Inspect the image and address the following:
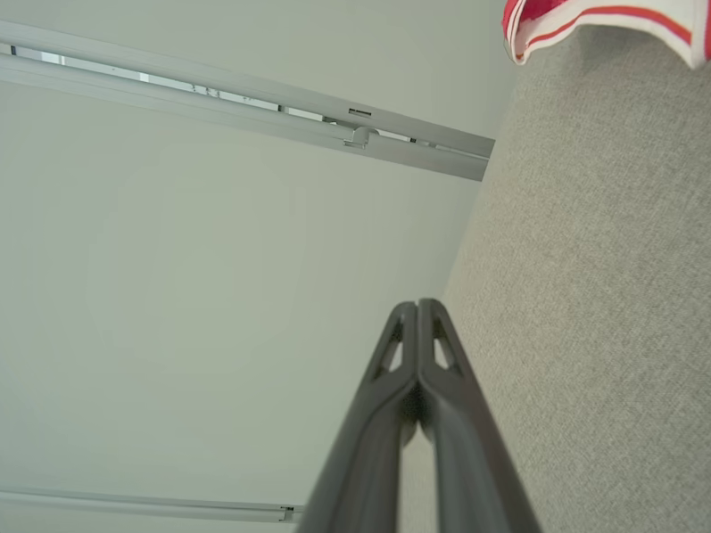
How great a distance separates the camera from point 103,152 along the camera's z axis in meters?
0.73

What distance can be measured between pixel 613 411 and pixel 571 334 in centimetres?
4.8

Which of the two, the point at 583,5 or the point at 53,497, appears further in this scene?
the point at 53,497

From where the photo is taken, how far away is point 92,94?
680 mm

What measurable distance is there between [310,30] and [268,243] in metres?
0.35

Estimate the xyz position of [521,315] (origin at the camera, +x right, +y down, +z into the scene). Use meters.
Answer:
(0.110, 0.033, 0.280)

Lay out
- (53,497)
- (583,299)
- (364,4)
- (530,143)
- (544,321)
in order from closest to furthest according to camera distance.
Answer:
(583,299), (544,321), (530,143), (364,4), (53,497)

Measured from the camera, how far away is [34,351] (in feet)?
2.98

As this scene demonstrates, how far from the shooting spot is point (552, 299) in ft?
0.82

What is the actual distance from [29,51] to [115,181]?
0.672 ft

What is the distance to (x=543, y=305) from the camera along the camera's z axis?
0.839ft

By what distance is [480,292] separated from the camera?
1.183ft

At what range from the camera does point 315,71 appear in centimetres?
67.7

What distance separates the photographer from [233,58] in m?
0.67

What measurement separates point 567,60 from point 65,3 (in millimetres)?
683

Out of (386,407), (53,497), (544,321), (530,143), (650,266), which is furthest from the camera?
(53,497)

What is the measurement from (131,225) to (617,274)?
0.78 m

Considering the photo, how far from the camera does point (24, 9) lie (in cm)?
64.2

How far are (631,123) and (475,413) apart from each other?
20.5 cm

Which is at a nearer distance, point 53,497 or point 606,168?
point 606,168

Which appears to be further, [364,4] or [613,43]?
[364,4]

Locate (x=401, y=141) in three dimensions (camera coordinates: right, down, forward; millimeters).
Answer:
(77, -204, 718)

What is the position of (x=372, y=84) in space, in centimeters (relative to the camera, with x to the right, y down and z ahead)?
(2.8, -28.0, 68.2)
